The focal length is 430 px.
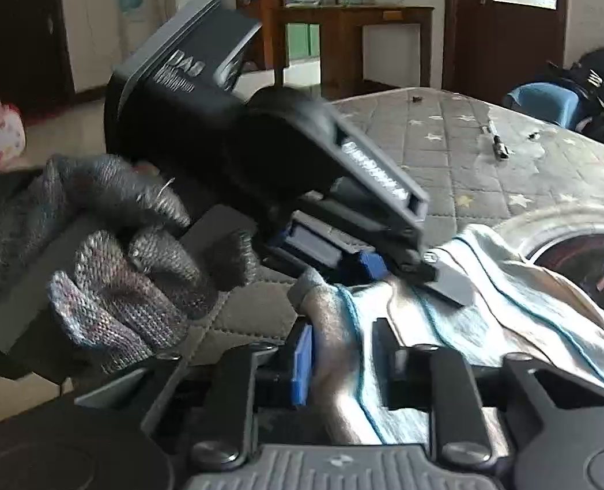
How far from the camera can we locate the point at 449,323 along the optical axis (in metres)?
0.218

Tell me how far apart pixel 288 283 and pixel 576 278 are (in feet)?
0.740

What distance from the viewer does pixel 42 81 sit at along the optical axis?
366.1 centimetres

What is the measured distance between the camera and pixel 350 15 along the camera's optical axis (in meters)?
2.373

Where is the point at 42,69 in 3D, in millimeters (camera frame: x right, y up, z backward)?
(-2751, 1762, -3618)

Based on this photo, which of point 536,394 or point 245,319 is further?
point 245,319

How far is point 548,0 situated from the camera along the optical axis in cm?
194.3

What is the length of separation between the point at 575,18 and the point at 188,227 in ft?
7.679

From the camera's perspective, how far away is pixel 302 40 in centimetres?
409.7

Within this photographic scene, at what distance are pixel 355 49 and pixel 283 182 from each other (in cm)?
321.0

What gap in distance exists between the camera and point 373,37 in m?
2.850

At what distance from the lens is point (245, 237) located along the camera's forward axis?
0.573ft

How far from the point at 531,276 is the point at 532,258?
7.2 cm

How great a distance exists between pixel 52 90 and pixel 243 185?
4.719m

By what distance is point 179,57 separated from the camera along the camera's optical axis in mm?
168

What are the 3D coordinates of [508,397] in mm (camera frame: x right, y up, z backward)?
(40, -31, -74)

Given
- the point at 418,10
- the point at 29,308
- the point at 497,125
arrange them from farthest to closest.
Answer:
the point at 418,10, the point at 497,125, the point at 29,308

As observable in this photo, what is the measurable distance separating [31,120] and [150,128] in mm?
4682

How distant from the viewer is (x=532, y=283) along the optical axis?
0.252 meters

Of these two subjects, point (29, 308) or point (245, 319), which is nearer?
point (29, 308)

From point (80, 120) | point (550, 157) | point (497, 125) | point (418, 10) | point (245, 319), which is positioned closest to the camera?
point (245, 319)

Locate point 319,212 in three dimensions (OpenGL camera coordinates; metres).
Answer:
(0.008, 0.014, -0.186)
